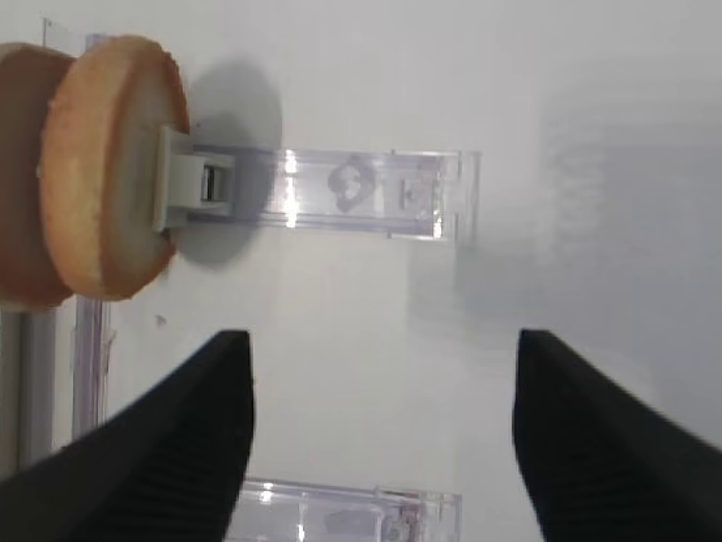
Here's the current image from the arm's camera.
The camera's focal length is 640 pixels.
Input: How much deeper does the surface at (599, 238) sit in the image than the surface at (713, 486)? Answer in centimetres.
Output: I'd say 19.3 cm.
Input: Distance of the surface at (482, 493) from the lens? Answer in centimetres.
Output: Approximately 28.1 cm.
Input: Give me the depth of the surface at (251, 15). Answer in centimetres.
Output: The depth is 27.6 cm.
